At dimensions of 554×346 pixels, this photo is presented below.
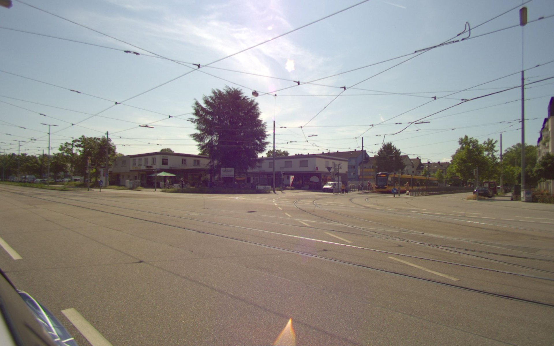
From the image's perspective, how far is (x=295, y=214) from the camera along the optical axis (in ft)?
47.2

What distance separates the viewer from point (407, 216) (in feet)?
46.6

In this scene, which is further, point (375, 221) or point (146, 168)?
point (146, 168)

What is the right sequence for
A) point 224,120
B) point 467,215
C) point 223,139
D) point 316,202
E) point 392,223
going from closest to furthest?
1. point 392,223
2. point 467,215
3. point 316,202
4. point 223,139
5. point 224,120

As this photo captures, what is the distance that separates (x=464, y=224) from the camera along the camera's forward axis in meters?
11.6

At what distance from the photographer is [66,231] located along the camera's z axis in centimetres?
823

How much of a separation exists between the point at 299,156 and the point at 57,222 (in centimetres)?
6233

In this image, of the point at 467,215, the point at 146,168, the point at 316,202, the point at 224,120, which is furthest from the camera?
the point at 146,168

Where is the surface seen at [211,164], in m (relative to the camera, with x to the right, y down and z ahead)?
(-12.07, -1.47, 56.85)

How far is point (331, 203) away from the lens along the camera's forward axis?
23925 mm

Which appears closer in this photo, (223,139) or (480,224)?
(480,224)

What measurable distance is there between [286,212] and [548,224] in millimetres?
11524

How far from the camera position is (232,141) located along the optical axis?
163ft

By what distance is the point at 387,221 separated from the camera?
1208 cm

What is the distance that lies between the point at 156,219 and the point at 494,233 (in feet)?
39.7

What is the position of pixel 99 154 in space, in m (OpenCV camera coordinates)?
(-36.94, -3.73, 61.27)

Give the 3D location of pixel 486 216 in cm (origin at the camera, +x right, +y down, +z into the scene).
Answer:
(1113, 227, 1500)

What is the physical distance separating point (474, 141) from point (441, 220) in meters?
27.8

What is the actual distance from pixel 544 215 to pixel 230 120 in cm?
4287

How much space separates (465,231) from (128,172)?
68.5 metres

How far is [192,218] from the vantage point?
465 inches

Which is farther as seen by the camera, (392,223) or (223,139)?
(223,139)

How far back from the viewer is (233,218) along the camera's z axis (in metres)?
12.2
